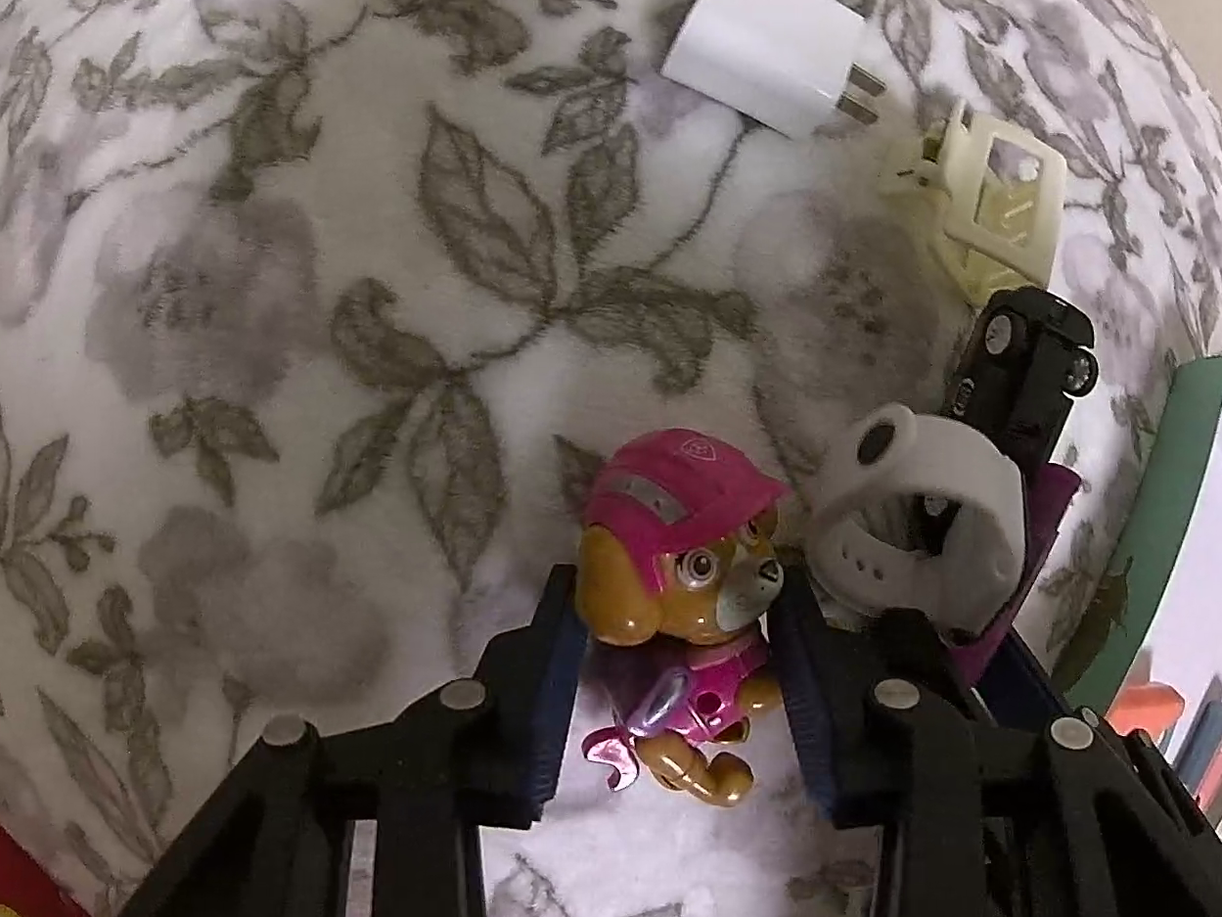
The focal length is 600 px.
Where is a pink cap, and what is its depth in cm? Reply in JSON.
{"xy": [671, 491], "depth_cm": 10.0}
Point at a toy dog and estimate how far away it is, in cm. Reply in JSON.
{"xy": [676, 567], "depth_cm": 10.0}
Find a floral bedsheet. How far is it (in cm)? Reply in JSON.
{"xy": [312, 213], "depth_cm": 11.5}
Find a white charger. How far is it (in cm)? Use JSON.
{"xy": [763, 45], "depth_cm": 12.0}
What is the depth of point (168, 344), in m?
0.104
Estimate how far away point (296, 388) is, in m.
0.113
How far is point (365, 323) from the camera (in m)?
0.118
